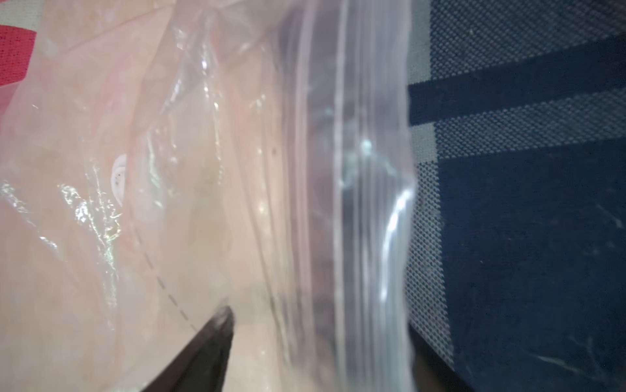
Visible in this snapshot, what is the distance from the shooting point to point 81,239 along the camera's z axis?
24.6 centimetres

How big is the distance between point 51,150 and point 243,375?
0.322 meters

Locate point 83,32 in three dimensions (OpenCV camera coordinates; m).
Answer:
(-0.245, -0.162, 0.236)

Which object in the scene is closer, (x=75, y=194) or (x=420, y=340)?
(x=420, y=340)

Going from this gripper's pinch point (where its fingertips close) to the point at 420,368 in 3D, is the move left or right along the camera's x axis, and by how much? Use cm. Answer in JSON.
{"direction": "right", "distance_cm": 3.3}

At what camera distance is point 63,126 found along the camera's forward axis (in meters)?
0.250

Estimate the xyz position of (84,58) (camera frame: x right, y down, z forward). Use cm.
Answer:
(-24.5, -13.5, 23.6)

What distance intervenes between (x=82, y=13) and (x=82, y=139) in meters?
0.126

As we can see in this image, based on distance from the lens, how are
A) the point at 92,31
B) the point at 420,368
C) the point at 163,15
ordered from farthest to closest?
the point at 92,31, the point at 163,15, the point at 420,368

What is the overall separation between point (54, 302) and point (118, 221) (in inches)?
5.89

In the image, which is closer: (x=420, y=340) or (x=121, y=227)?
(x=420, y=340)

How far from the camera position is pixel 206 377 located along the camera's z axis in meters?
0.073

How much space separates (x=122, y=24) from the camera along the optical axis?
0.714ft

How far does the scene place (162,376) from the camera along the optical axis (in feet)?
0.197

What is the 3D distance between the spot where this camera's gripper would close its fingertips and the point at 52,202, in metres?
0.350

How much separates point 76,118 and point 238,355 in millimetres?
293

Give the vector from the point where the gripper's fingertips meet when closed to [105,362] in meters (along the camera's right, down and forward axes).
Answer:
(-0.227, 0.126, 0.147)

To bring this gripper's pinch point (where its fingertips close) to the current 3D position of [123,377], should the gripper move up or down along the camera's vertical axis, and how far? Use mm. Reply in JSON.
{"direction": "down", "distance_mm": 136}

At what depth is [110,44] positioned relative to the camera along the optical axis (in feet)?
0.736

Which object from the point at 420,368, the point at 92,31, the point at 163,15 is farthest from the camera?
the point at 92,31

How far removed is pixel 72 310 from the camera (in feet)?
0.837

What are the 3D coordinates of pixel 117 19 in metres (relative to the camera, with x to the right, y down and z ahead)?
(-0.195, -0.164, 0.221)

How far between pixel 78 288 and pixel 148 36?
27.1 centimetres

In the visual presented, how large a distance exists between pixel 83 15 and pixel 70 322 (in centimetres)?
32.5

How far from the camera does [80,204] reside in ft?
0.803

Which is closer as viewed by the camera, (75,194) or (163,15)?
(163,15)

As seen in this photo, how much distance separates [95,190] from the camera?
23.7cm
